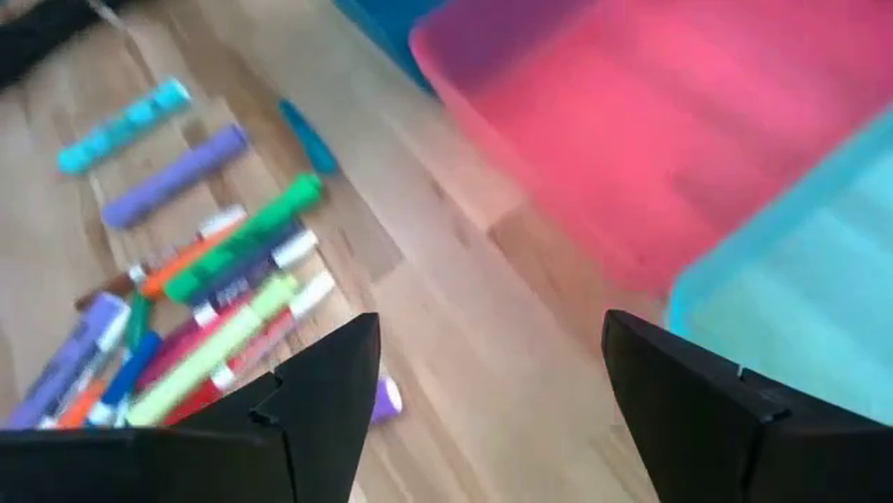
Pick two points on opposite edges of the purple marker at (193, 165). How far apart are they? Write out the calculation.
Physical size ≈ 12.4 cm
Edges: (106, 223), (245, 132)
Size in the image = √((245 − 106)² + (223 − 132)²) = 166 px
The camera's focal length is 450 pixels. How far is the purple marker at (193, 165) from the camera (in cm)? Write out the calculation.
Distance from the camera = focal length × physical size / size in the image = 450 × 12.4 / 166 = 33.6 cm
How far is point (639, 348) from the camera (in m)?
0.09
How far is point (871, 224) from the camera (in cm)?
20.8
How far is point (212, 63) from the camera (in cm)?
39.1
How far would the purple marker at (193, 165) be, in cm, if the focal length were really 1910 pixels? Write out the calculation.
Distance from the camera = focal length × physical size / size in the image = 1910 × 12.4 / 166 = 142.7 cm
